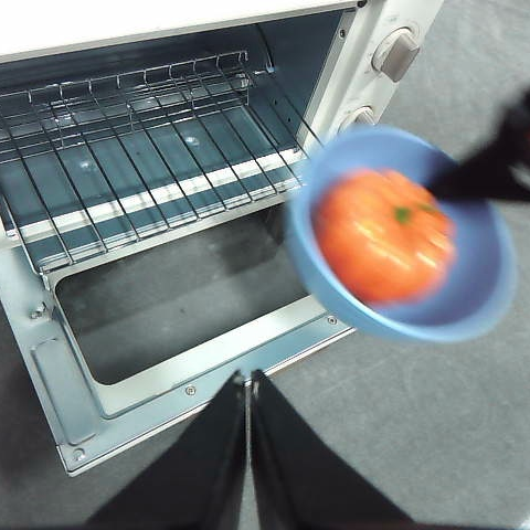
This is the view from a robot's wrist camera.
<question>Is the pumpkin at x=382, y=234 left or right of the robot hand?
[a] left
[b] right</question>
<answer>b</answer>
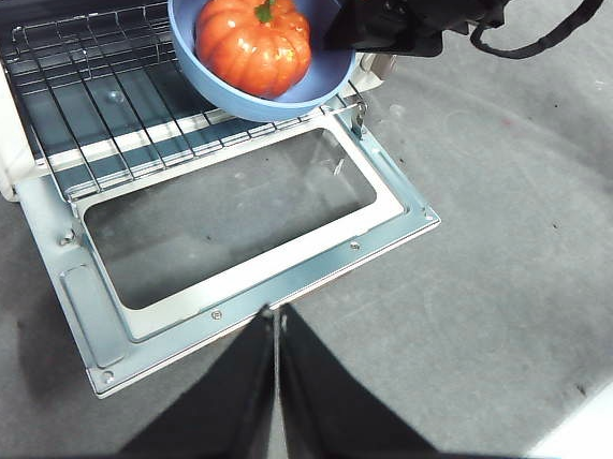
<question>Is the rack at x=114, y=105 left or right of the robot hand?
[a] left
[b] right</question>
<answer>a</answer>
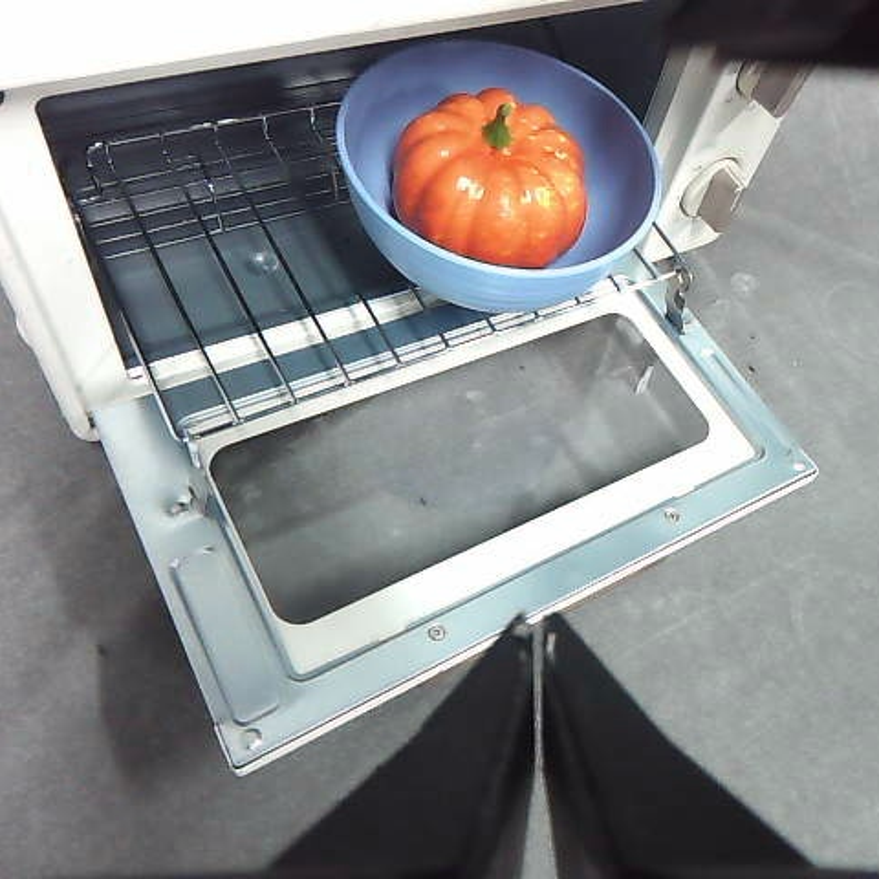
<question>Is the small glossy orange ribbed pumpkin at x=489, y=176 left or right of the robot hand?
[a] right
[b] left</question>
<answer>b</answer>
